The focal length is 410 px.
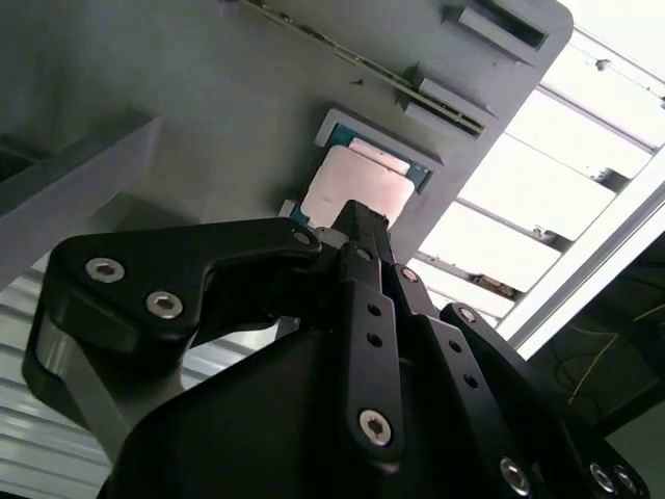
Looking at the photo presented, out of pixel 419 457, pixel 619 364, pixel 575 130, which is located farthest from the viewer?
pixel 619 364

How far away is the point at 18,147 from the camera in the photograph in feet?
0.66

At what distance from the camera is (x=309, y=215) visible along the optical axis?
19.6 centimetres

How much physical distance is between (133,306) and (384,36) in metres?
0.15

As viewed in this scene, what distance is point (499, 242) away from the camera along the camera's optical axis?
222mm

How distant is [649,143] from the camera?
19.2 cm

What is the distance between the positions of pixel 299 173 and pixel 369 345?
132 millimetres

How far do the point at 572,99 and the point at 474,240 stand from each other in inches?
3.17

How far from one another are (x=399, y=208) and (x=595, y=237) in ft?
0.37

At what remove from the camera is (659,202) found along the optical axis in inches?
8.06

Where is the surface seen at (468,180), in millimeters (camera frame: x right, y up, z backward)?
(66, 32, -199)

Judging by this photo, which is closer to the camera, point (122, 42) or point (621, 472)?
point (621, 472)

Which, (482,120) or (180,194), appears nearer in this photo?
(482,120)

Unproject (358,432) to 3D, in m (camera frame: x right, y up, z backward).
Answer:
(0.004, -0.028, -0.062)

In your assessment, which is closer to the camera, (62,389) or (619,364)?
(62,389)

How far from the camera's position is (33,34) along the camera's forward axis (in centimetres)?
17.4

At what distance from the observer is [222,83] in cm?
18.0

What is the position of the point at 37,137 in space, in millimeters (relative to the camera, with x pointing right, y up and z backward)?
(-143, 53, -198)

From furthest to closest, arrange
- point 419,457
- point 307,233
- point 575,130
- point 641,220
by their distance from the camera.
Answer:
point 641,220 → point 575,130 → point 307,233 → point 419,457

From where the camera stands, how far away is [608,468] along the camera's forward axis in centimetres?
8.2

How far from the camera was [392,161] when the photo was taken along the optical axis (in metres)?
0.18

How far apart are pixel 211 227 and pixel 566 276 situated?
210 mm

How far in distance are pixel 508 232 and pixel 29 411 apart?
38.1cm
